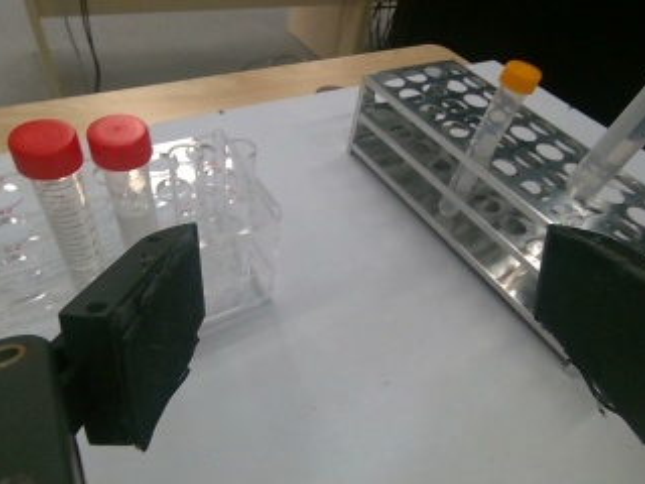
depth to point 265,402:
22.5 centimeters
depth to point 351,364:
24.7 centimeters
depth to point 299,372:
23.9 centimeters
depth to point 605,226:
24.8 centimeters
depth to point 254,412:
22.0 centimeters
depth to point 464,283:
30.3 centimeters
